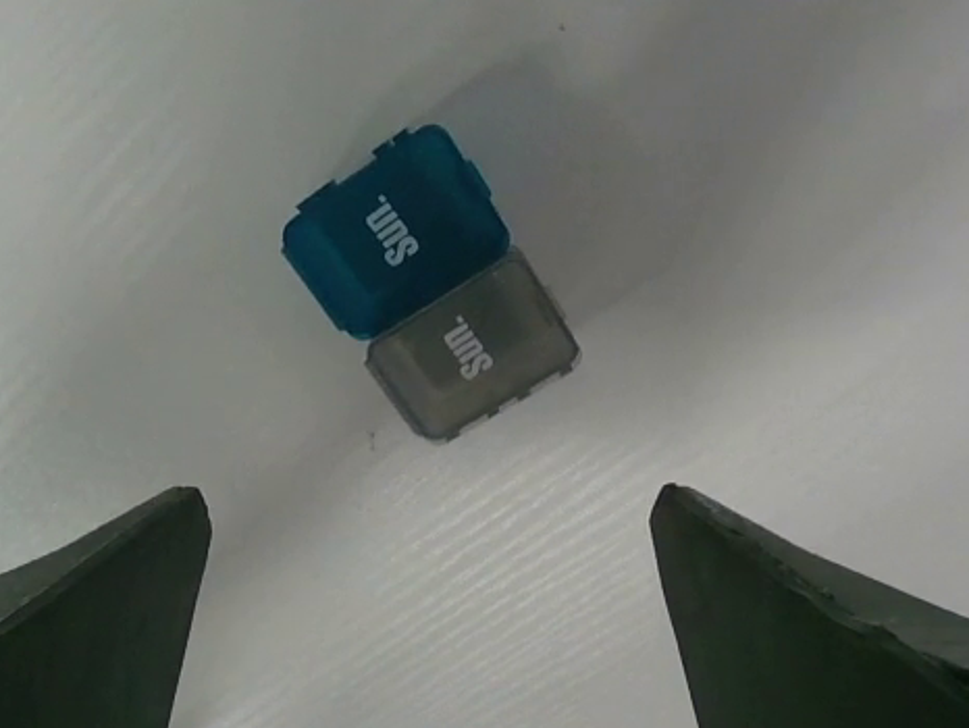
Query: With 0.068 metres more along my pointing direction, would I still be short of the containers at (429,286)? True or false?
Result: false
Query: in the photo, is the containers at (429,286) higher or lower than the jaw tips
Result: higher
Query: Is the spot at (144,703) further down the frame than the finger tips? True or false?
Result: true
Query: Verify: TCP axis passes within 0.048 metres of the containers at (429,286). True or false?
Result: true
